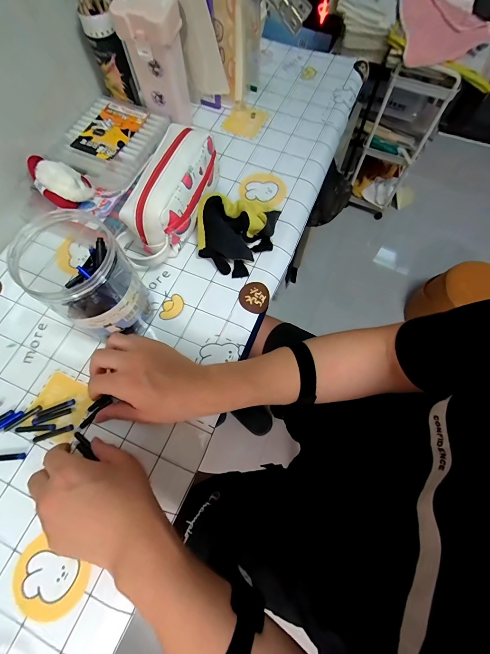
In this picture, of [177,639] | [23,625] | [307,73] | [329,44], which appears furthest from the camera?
[329,44]

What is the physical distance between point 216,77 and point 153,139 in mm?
169

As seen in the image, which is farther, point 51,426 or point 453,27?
point 453,27

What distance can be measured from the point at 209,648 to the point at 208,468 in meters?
0.838

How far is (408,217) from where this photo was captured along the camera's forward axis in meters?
1.451

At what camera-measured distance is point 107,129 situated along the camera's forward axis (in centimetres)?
49.0

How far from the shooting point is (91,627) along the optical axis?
29.8cm

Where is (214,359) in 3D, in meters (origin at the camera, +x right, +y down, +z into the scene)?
(-0.042, 0.044, 0.400)

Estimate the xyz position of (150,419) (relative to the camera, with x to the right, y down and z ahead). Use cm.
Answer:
(-10.9, 10.7, 33.8)

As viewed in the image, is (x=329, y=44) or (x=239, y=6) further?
(x=329, y=44)

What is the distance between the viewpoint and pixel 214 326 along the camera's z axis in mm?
417

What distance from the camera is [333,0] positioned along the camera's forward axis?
90.0 cm

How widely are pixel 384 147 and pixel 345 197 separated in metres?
0.681

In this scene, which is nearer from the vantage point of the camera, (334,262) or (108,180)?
(108,180)

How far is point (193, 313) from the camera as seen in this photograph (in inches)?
16.70

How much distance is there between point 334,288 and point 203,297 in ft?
3.920

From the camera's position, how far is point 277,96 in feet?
1.968

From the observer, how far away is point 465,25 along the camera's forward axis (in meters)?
0.962

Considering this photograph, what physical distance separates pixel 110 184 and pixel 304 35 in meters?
1.177

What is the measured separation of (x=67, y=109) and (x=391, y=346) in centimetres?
62.1

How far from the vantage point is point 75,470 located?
27.4 centimetres

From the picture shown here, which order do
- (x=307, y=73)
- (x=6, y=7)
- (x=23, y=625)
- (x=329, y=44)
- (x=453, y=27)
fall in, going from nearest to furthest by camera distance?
(x=23, y=625) → (x=6, y=7) → (x=307, y=73) → (x=453, y=27) → (x=329, y=44)

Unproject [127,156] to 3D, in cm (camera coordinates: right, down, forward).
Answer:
(-19.1, -27.6, 47.5)
